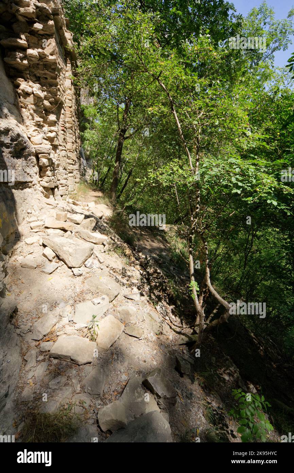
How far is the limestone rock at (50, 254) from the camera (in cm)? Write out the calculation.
Endpoints: (44, 248), (55, 257)
Real span: about 27.2 cm
Span in the image = sqrt((55 - 44)^2 + (257 - 248)^2) = 14 px
Focal length: about 190 px
Distance from the camera = focal length * real span / span in the image = 190 * 27.2 / 14 = 369.1 cm
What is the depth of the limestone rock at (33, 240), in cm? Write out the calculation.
Endpoints: (25, 242), (39, 238)
Real span: about 29.4 cm
Span in the image = sqrt((39 - 25)^2 + (242 - 238)^2) = 15 px
Distance from the camera = focal length * real span / span in the image = 190 * 29.4 / 15 = 372.4 cm
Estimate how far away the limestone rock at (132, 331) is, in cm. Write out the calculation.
Endpoints: (124, 328), (142, 334)
Real span: about 34.7 cm
Span in the image = sqrt((142 - 124)^2 + (334 - 328)^2) = 19 px
Distance from the camera = focal length * real span / span in the image = 190 * 34.7 / 19 = 347.0 cm
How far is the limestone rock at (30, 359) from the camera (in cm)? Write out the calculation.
Endpoints: (31, 348), (28, 370)
Real span: about 28.9 cm
Span in the image = sqrt((31 - 28)^2 + (370 - 348)^2) = 22 px
Distance from the camera = focal length * real span / span in the image = 190 * 28.9 / 22 = 249.6 cm
